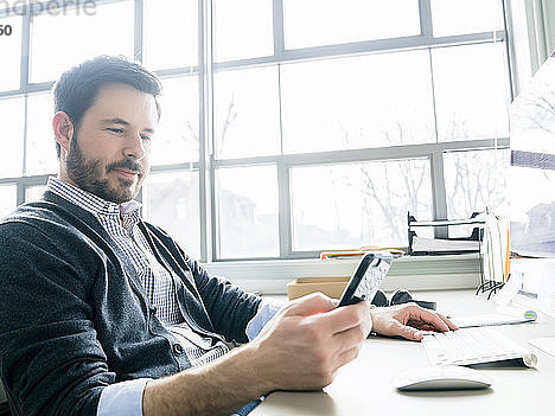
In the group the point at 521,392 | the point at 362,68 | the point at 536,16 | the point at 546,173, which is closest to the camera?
the point at 521,392

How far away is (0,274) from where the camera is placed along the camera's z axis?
0.81 metres

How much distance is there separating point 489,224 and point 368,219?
820 mm

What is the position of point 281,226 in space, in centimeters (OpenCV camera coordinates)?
(2, 10, 272)

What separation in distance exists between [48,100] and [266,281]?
1.89 metres

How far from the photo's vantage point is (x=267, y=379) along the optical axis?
65 centimetres

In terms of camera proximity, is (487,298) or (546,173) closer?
(546,173)

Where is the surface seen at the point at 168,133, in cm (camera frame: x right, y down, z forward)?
(-63, -44, 291)

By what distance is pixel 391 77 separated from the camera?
2707 millimetres

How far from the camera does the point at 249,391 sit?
679mm

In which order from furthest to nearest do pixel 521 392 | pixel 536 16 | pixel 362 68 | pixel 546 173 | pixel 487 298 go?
pixel 362 68 → pixel 536 16 → pixel 487 298 → pixel 546 173 → pixel 521 392

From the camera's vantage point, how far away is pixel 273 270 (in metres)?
2.52

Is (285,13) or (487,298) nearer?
(487,298)

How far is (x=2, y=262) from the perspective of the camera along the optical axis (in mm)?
824

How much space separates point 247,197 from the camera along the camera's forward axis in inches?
111

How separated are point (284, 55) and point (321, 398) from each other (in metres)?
2.49

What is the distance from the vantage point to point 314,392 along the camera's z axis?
2.09ft

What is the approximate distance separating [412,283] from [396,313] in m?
1.25

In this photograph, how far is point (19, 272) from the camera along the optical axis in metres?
0.81

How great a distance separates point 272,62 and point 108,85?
180cm

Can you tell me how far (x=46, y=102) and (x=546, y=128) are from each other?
9.75ft

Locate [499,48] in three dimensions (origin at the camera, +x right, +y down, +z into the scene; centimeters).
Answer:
(116, -84, 258)
